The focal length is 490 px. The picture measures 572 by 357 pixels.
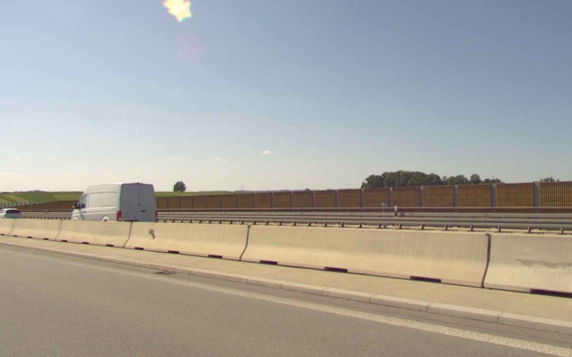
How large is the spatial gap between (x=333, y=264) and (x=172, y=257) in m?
5.26

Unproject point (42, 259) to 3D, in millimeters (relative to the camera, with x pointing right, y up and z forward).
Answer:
(-7225, -2381, 15645)

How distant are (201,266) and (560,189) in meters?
15.9

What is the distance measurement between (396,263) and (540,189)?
15063 mm

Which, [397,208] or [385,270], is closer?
[385,270]

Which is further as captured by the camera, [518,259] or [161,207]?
[161,207]

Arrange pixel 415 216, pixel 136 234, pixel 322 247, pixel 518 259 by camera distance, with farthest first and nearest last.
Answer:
pixel 415 216
pixel 136 234
pixel 322 247
pixel 518 259

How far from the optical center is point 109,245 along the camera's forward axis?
54.5 ft

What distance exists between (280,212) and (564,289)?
27364mm

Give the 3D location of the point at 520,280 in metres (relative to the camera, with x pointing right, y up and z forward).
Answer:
(3.30, -1.40, 6.54)

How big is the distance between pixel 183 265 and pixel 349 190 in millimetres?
17881

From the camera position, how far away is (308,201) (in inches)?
1220

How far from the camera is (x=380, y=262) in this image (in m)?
8.50

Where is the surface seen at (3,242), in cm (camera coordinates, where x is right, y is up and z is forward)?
(-1183, -268, 2234)

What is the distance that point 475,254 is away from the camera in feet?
23.7

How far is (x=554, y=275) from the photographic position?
627 centimetres

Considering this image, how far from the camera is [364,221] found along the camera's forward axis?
1018 inches

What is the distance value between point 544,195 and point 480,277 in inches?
607

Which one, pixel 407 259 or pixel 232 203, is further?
pixel 232 203

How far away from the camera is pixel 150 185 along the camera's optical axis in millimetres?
21407

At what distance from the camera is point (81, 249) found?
16933 millimetres

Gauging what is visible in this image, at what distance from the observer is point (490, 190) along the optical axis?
2192cm

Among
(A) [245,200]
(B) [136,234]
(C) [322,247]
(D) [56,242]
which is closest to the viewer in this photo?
(C) [322,247]
